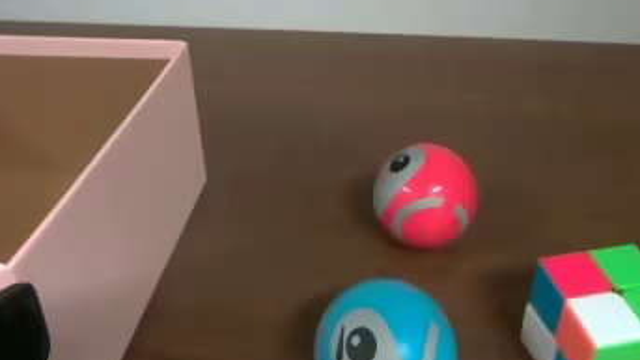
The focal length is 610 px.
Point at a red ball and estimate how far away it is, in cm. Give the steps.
Pixel: (426, 194)
Endpoints: (426, 142), (426, 247)
Size in the image = 247 - 142 = 105 px
True size ≈ 5.8 cm
Distance = focal length × true size / size in the image = 610 × 5.8 / 105 = 33.7 cm
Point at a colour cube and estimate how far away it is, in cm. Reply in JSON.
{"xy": [603, 329], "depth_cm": 24.2}
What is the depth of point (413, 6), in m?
0.626
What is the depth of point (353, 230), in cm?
37.0
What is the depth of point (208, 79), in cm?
54.8
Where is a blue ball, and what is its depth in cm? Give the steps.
Pixel: (383, 349)
Endpoints: (316, 353), (458, 353)
Size in the image = 458 - 316 = 142 px
True size ≈ 5.8 cm
Distance = focal length × true size / size in the image = 610 × 5.8 / 142 = 24.9 cm
